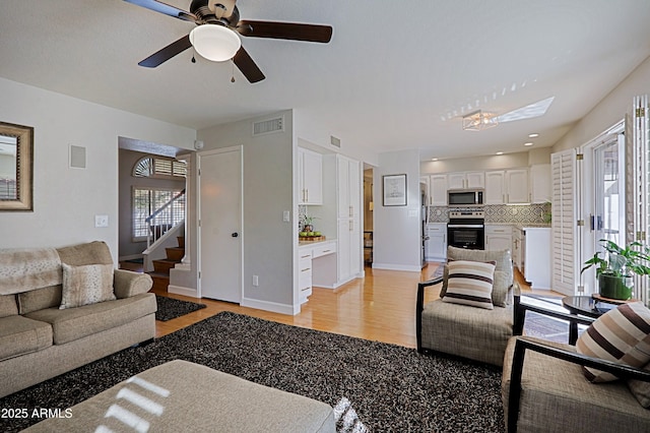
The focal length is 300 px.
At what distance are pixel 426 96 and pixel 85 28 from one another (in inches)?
118

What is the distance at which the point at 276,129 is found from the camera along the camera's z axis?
381 centimetres

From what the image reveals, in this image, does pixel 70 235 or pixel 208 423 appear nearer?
pixel 208 423

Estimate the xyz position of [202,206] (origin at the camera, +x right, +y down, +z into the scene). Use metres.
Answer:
(-1.85, -0.15, 4.53)

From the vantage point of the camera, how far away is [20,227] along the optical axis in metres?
2.85

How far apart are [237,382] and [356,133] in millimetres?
4220

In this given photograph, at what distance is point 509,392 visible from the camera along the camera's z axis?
145cm

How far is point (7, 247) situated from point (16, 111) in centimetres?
128

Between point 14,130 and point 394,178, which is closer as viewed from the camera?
point 14,130

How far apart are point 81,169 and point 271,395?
3.38 metres

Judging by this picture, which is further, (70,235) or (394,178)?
(394,178)

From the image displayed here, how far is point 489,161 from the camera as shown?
704cm

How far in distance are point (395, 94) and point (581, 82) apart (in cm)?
182

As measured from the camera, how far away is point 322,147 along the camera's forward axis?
4.57m

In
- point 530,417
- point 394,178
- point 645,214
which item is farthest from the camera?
point 394,178

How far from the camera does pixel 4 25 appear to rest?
6.44 feet

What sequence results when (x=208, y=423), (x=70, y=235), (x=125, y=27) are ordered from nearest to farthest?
(x=208, y=423), (x=125, y=27), (x=70, y=235)

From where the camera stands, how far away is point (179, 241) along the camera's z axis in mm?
6301

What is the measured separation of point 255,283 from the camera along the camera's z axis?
4.00 meters

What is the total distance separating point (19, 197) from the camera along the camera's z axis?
2836 millimetres

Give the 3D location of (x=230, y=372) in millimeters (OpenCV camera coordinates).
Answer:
(-741, 1216, 2342)

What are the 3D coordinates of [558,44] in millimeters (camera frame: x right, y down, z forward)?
(1761, -1300, 2268)

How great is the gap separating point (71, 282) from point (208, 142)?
253 cm
